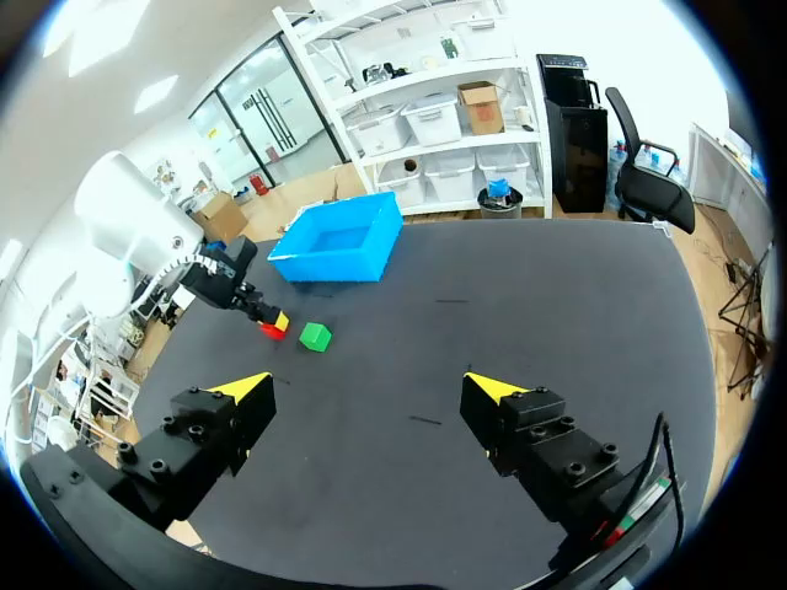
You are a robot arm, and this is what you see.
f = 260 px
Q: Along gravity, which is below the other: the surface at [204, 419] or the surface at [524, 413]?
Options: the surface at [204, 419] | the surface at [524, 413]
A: the surface at [524, 413]
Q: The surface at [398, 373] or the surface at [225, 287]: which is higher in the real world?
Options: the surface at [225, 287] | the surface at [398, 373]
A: the surface at [225, 287]
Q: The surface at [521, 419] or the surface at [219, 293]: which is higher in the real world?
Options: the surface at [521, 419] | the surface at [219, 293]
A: the surface at [521, 419]
